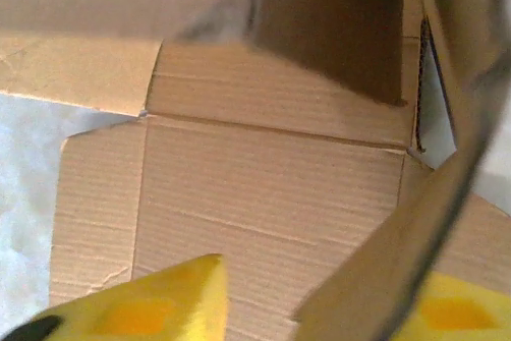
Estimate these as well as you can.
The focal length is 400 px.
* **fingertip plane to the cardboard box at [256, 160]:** 10.2 centimeters
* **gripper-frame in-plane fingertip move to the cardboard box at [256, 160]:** left by 1.8 centimeters and down by 3.0 centimeters
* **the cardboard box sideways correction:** left by 1.8 centimeters
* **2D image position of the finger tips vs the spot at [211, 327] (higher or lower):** higher
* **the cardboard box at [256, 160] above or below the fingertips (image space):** above
